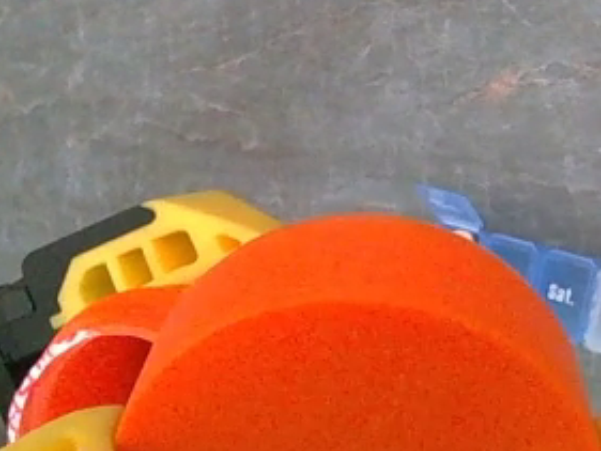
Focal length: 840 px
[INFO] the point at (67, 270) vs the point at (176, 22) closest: The point at (67, 270).
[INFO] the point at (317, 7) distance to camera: 0.474 m.
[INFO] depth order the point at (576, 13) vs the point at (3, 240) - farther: The point at (3, 240).
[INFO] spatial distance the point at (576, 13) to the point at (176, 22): 0.256 m.
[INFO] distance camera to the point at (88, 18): 0.574 m.
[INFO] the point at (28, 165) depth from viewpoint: 0.607 m.
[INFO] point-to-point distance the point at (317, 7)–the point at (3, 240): 0.300 m.
